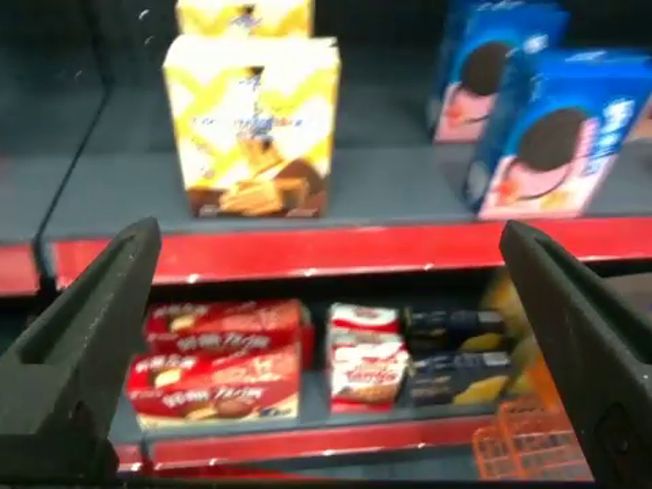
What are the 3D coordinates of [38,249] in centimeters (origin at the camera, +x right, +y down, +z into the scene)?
(-24.1, 0.4, 35.8)

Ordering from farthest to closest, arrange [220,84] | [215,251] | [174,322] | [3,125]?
[174,322] > [3,125] > [215,251] > [220,84]

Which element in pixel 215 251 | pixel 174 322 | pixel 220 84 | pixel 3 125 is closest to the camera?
pixel 220 84

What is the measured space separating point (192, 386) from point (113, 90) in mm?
430

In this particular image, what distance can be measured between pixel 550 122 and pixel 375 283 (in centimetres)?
53.5

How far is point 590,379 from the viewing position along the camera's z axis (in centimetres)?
9.0

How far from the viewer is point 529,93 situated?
344 millimetres

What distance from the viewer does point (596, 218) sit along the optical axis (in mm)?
453

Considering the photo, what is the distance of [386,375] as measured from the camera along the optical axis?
2.347 feet

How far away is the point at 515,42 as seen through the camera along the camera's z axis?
0.47 metres

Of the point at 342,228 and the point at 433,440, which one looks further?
the point at 433,440

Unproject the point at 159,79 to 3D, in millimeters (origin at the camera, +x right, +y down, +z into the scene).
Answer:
(-231, -228, 600)

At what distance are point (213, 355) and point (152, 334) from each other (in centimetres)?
9.8

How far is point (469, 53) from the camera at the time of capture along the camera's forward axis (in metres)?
0.47

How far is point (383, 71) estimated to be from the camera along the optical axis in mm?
665

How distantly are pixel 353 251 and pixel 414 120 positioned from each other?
248 millimetres

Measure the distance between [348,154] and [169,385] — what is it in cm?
42.2

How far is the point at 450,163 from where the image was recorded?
1.659 ft

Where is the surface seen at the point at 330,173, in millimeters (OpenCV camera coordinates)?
(3, -76, 476)

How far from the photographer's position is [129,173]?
0.44 meters

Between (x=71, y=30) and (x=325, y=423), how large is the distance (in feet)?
2.35

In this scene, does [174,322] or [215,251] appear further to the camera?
[174,322]
